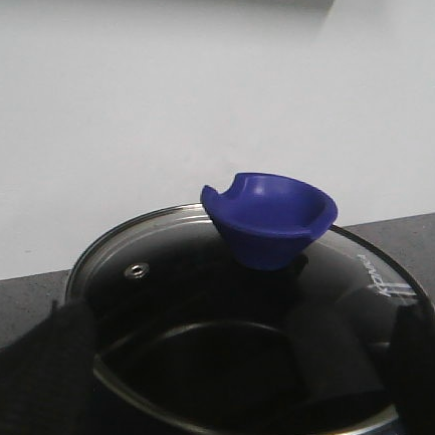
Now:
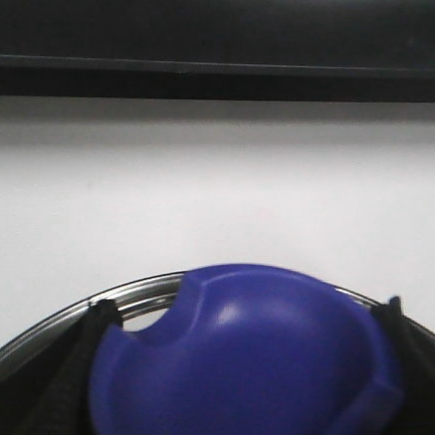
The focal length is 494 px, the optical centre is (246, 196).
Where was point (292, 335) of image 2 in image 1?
moved
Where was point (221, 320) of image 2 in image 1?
moved
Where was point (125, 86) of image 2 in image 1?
out of view
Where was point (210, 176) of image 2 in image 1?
[45, 11]
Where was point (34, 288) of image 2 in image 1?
out of view
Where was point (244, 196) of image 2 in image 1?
[85, 38]
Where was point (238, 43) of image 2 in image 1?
out of view
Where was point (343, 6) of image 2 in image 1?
out of view
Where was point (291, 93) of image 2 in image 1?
out of view
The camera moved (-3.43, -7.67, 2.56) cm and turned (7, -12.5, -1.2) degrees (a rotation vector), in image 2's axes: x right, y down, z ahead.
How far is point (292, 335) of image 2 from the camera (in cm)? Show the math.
Match in image 1: it moved, so can't triangulate
Depth by eye ≈ 11.1 cm
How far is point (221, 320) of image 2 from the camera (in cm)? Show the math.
Match in image 1: it moved, so can't triangulate
Depth by eye ≈ 11.0 cm
